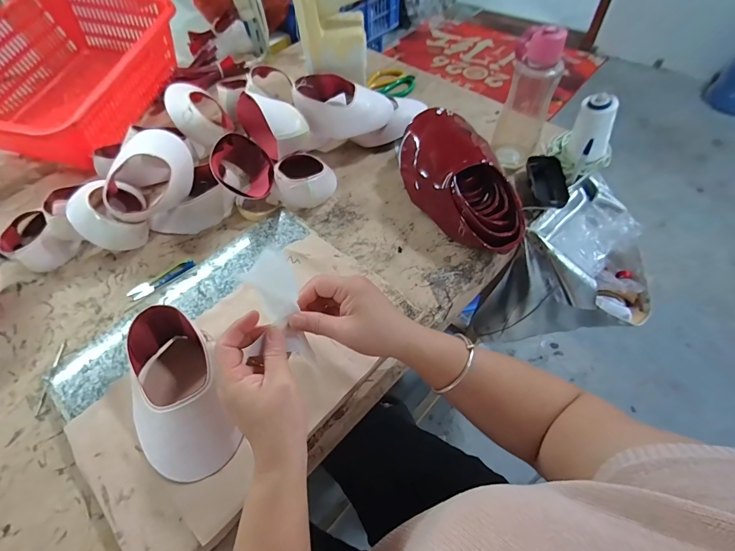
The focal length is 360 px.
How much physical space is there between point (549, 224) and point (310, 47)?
0.543 metres

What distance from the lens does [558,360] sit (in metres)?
1.163

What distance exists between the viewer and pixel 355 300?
0.333 m

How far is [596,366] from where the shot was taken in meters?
1.125

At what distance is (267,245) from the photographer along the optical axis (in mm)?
546

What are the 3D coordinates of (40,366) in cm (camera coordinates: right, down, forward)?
(-44.0, 12.3, 46.8)

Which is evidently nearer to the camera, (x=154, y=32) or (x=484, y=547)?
(x=484, y=547)

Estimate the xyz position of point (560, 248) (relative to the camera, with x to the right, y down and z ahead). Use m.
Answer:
(0.301, -0.042, 0.576)

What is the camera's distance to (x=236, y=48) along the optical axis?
2.764 feet

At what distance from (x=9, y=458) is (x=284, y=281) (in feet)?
1.245

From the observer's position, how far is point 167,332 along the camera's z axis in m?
0.455

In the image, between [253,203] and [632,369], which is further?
[632,369]

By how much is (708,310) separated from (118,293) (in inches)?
65.06

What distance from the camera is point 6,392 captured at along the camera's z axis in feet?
1.482

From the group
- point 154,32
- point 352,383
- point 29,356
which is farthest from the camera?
point 154,32

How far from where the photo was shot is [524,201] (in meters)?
0.591

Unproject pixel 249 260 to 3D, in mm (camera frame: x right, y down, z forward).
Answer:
(-177, -23, 532)

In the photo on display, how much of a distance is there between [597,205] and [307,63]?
1.959ft

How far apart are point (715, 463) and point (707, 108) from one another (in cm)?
242.0

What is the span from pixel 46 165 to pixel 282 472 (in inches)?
30.67

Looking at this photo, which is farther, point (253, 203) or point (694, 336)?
point (694, 336)

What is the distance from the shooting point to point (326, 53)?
0.696 metres

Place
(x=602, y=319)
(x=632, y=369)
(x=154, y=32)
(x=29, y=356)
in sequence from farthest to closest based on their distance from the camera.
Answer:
(x=632, y=369), (x=154, y=32), (x=602, y=319), (x=29, y=356)
